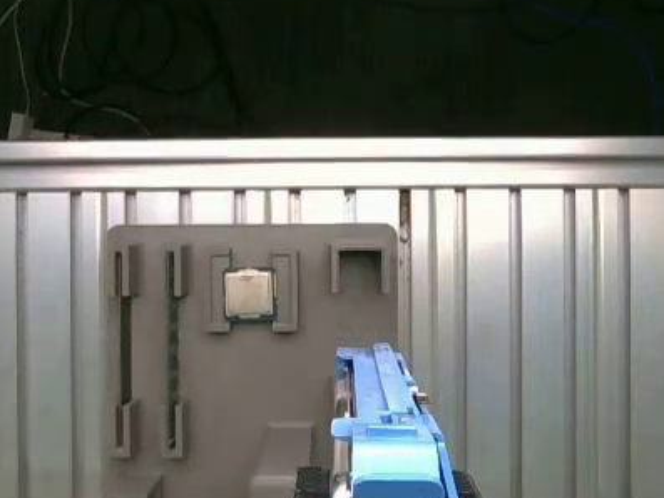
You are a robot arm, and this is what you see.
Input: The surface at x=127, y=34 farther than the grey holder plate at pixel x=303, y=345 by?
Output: 2.8 ft.
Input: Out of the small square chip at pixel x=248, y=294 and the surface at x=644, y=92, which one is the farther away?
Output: The surface at x=644, y=92.
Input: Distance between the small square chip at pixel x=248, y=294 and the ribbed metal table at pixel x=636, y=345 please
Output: 0.9 ft.
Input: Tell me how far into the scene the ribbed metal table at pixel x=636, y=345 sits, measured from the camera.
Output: 1.6 ft.
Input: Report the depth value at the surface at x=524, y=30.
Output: 4.3 ft.
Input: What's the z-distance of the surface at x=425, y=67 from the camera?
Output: 4.3 ft.
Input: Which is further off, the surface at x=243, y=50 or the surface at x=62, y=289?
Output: The surface at x=243, y=50.
